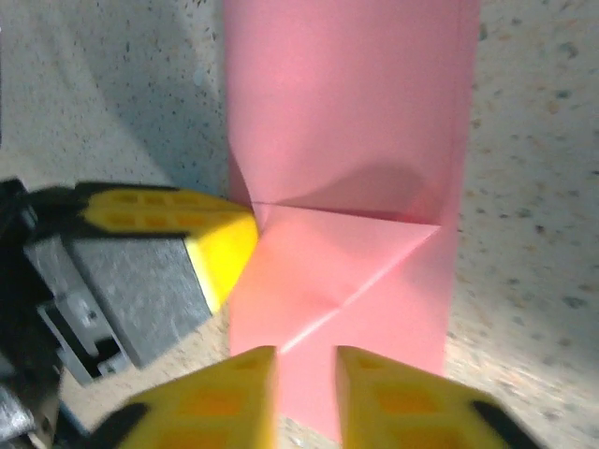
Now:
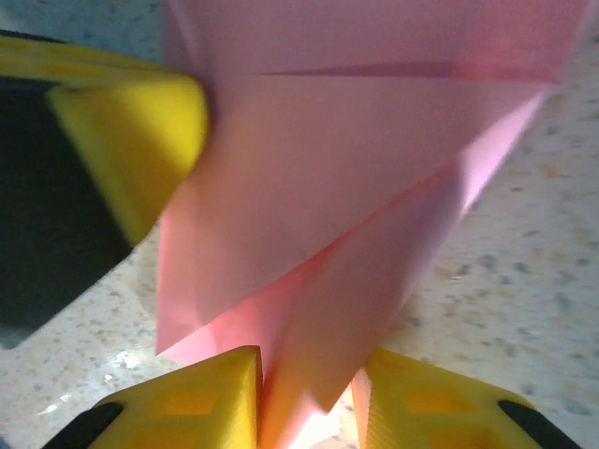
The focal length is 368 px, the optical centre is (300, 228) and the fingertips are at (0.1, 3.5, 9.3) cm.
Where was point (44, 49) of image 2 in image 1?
[171, 200]
